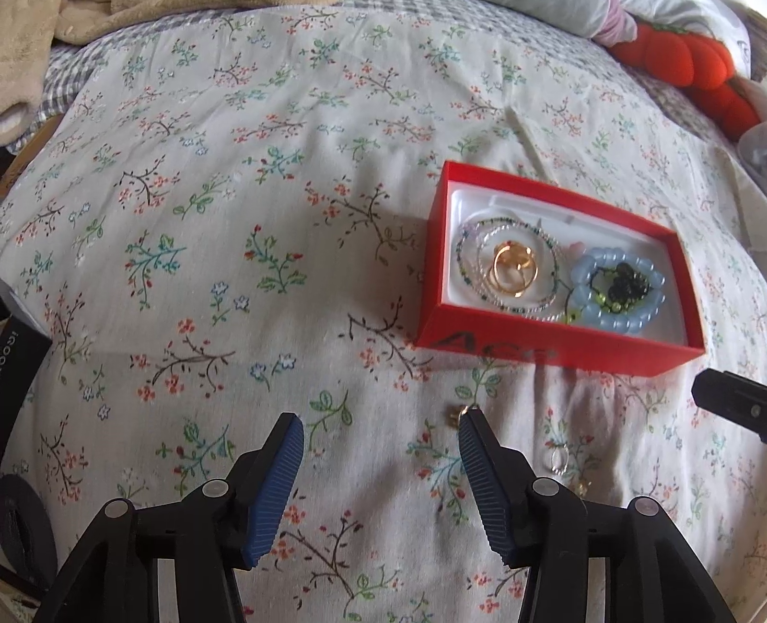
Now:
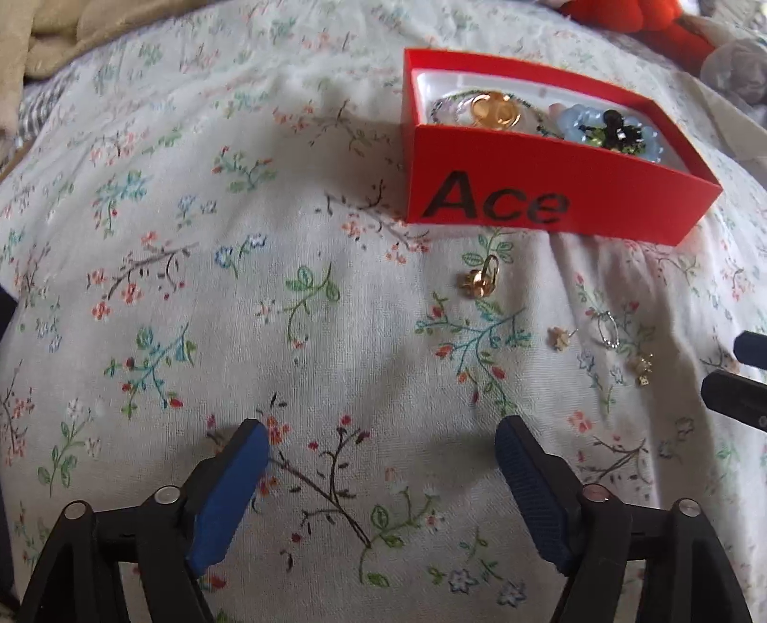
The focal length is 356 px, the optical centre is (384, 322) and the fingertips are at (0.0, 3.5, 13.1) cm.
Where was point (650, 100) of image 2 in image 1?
[672, 232]
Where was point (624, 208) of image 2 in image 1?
[608, 357]
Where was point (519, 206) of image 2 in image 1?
[513, 352]
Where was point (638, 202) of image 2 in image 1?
[621, 357]
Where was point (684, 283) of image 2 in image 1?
[642, 422]
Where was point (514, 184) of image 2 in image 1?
[513, 342]
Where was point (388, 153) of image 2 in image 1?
[410, 259]
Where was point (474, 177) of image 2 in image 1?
[479, 336]
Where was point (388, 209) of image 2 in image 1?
[401, 331]
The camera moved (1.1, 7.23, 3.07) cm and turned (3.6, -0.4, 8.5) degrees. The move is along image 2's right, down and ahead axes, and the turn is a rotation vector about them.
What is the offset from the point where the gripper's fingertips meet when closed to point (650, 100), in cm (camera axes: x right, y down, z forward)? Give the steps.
Same point in image 1: (672, 232)
Lens distortion: too large to triangulate
Estimated depth ≈ 15.7 cm
Right of the camera ≈ 18.6 cm
Down from the camera ≈ -15.6 cm
From the fingertips = (right, down, depth) − fingertips = (18.6, -15.6, 15.7) − (0.0, 3.5, 13.1) = (18.6, -19.1, 2.6) cm
Would the fingertips close on that exact spot? no
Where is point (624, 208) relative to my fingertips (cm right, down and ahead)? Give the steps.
Same point in image 1: (608, 357)
Lens distortion: too large to triangulate
Estimated depth ≈ 14.7 cm
Right of the camera ≈ 12.5 cm
Down from the camera ≈ -5.9 cm
From the fingertips = (right, down, depth) − fingertips = (12.5, -5.9, 14.7) − (0.0, 3.5, 13.1) = (12.5, -9.4, 1.6) cm
Would the fingertips close on that exact spot? no
